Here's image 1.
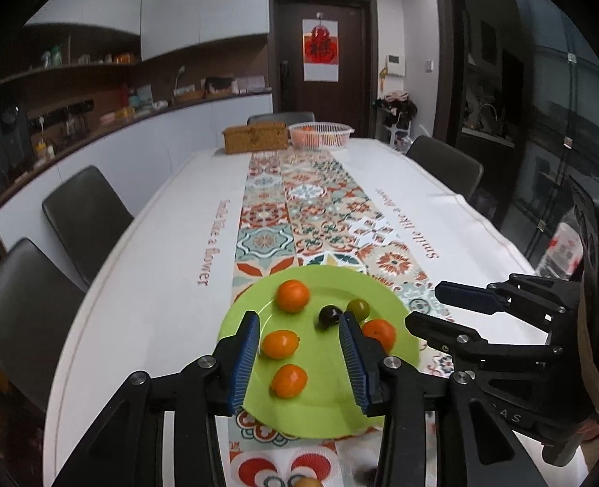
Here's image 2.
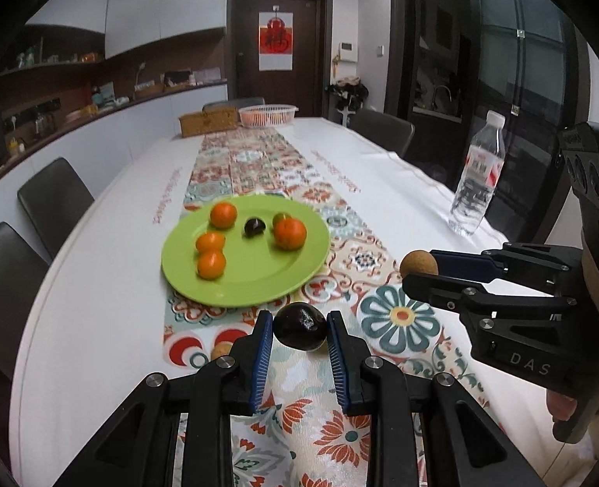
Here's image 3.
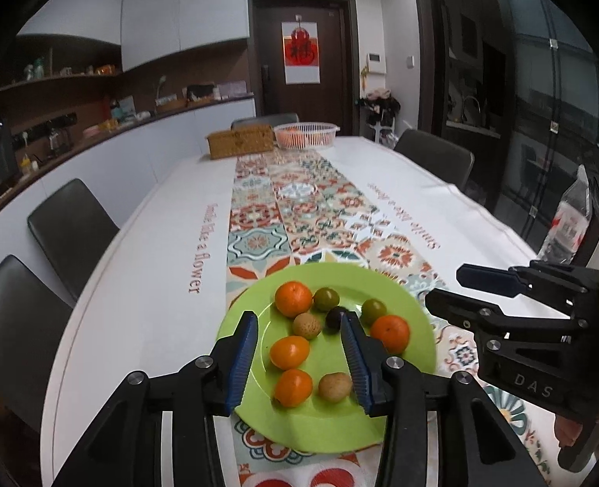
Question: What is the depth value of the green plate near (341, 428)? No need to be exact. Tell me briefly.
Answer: Roughly 146 mm.

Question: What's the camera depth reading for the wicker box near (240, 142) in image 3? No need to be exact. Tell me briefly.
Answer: Around 842 mm.

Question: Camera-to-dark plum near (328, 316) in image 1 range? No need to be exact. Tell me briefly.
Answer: 255 mm, roughly.

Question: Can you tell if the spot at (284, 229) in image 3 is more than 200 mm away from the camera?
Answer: Yes.

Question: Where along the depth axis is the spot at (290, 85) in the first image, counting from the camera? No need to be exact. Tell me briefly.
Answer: Depth: 1894 mm.

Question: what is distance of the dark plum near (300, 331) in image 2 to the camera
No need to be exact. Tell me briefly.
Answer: I'd say 109 mm.

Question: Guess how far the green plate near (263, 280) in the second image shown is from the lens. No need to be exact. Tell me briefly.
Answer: It's 257 mm away.

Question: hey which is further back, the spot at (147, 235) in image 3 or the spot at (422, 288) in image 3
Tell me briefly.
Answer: Farther: the spot at (147, 235) in image 3

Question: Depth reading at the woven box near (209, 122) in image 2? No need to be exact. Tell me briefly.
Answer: 877 mm or so.

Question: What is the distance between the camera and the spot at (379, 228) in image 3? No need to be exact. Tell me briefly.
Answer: It's about 401 mm away.

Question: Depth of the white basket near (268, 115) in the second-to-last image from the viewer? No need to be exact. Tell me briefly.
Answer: Somewhere near 885 mm.

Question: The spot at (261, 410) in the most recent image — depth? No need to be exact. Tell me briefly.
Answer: Roughly 161 mm from the viewpoint.

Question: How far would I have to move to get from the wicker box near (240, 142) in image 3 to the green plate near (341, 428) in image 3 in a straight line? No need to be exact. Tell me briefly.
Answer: 914 mm or so.

